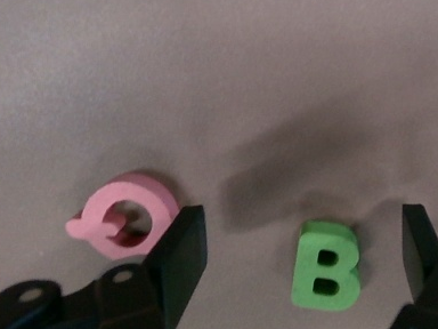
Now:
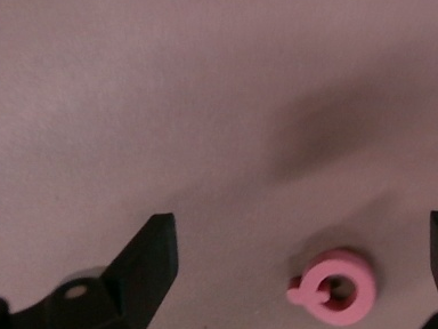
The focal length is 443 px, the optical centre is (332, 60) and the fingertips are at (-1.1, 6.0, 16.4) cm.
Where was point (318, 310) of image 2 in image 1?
[104, 245]
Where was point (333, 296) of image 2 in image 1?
[125, 230]
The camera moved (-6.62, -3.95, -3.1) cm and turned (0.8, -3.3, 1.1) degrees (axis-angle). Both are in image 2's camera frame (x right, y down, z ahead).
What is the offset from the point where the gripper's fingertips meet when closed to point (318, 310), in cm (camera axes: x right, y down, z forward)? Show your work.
Same point in image 1: (104, 245)
Lens distortion: small
Without the rotation = (104, 245) rotated by (-0.8, 3.3, -1.1) degrees = (138, 251)
Parallax in x = 138 - 318 = -180 px
Pixels from centre = 138 - 332 = -194 px
Depth = (focal length * move right - pixels from centre * move ahead) / parallax = (443 * (-6.62) - (-194) * (-3.1)) / (-180) = (-2932.66 - 601.4) / (-180) = -3534.06 / (-180) = 19.6 cm
Right of the camera = (x - centre x) * depth / focal length = (318 - 332) * 19.6 / 443 = -0.6 cm
Down from the camera = (y - centre y) * depth / focal length = (310 - 60) * 19.6 / 443 = 11.1 cm
Offset = (right, down, depth) - fingertips = (-0.6, 11.1, 19.6) - (-1.1, 6.0, 16.4) = (0.5, 5.1, 3.2) cm
Between the fingers? no
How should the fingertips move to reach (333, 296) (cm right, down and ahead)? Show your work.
Same point in image 1: (125, 230)
Lens distortion: small
Without the rotation = (125, 230) rotated by (-0.8, 3.3, -1.1) degrees = (158, 236)
Parallax in x = 158 - 333 = -175 px
Pixels from centre = 158 - 332 = -174 px
Depth = (focal length * move right - pixels from centre * move ahead) / parallax = (443 * (-6.62) - (-174) * (-3.1)) / (-175) = (-2932.66 - 539.4) / (-175) = -3472.06 / (-175) = 19.8 cm
Right of the camera: about 0.1 cm
Down from the camera: about 10.7 cm
Offset = (right, down, depth) - fingertips = (0.1, 10.7, 19.8) - (-1.1, 6.0, 16.4) = (1.2, 4.7, 3.4) cm
Between the fingers? no
